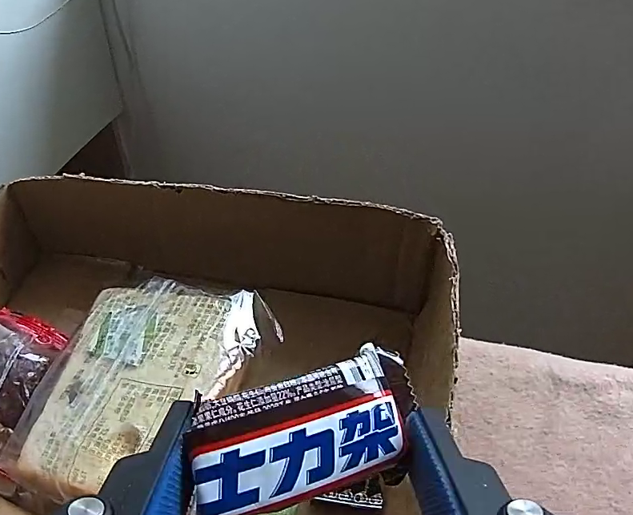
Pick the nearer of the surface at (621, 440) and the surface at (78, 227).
surface at (621, 440)
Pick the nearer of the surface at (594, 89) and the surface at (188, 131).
surface at (594, 89)
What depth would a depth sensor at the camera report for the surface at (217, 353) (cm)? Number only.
18.7
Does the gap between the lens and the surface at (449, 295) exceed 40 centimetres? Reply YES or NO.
NO
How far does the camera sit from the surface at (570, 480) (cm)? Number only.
18.8
